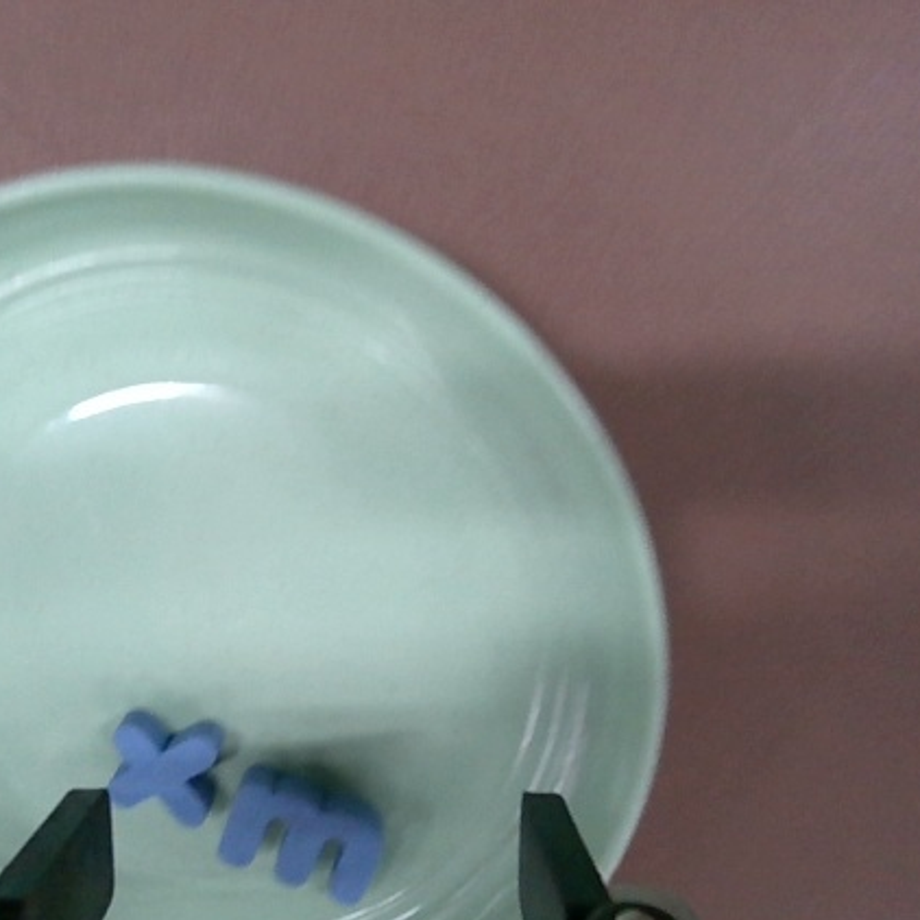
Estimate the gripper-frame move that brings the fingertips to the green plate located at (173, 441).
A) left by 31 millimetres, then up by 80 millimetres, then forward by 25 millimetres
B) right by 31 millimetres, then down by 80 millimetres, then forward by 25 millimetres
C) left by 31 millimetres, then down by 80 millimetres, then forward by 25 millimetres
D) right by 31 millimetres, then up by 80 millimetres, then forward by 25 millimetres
A)
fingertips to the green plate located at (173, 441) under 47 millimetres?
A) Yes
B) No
B)
